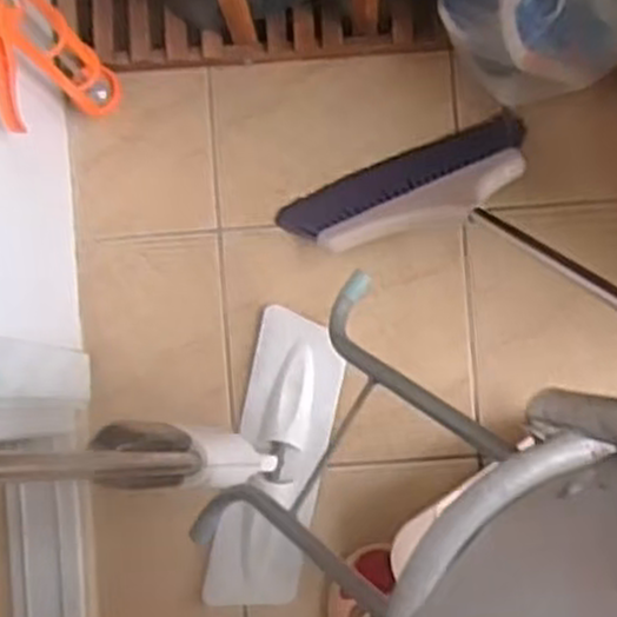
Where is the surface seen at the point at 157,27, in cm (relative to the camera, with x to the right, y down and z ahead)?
(-19.0, -35.2, 121.2)

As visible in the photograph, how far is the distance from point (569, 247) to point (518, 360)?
0.493 feet

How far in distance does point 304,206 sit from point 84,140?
0.995 ft

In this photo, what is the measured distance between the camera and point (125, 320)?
4.012ft

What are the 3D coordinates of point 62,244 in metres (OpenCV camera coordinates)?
(-0.310, -0.079, 1.197)

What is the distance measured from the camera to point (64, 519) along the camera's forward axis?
3.853ft

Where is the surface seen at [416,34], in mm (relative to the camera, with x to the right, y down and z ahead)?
(134, -333, 1159)

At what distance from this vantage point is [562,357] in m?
1.092

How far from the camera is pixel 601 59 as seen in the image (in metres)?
1.009

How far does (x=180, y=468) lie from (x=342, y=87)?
0.553m

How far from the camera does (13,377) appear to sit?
955 millimetres

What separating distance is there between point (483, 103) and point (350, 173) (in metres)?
0.185

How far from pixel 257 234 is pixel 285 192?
0.064 metres

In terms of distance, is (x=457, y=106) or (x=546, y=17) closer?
(x=546, y=17)

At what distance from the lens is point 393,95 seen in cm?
117.7

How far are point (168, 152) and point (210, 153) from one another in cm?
5.5

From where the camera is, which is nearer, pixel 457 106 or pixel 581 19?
pixel 581 19

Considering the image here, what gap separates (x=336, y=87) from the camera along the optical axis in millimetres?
1188

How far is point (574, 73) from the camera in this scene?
1015mm

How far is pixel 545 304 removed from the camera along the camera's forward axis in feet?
3.579
